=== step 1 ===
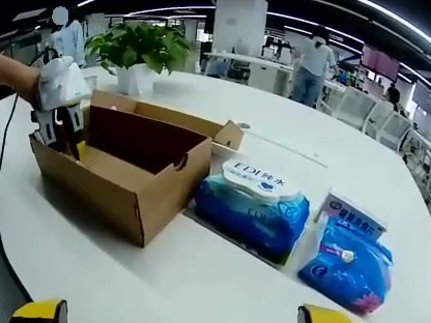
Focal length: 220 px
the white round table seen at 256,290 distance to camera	21 centimetres.
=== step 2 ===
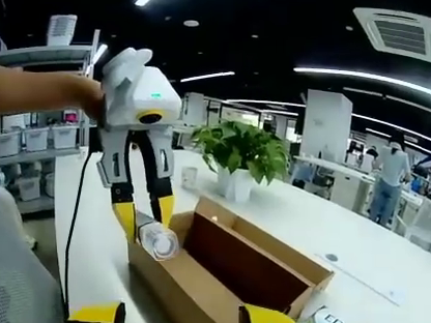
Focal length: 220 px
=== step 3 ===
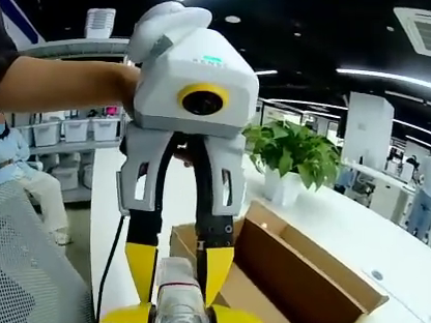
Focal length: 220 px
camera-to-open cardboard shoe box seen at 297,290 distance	28 centimetres.
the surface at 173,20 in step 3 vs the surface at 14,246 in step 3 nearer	The surface at 173,20 in step 3.
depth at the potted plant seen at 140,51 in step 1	66 centimetres.
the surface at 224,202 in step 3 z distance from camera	15 centimetres.
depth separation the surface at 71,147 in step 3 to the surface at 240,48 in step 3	235 centimetres.
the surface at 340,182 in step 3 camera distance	373 centimetres.
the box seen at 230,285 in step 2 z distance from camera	35 centimetres.
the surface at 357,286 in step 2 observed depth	37 centimetres.
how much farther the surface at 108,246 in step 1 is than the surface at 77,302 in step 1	7 centimetres.
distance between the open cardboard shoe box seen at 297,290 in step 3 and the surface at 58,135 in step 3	244 centimetres.
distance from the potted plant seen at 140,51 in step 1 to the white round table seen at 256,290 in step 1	75 centimetres.
